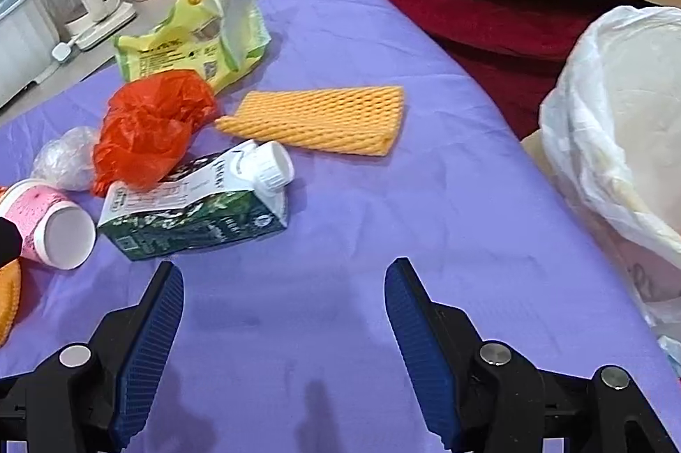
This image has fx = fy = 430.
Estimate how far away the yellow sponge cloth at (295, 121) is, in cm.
32.7
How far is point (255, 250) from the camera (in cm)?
26.8
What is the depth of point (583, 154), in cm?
20.1
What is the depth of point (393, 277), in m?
0.110
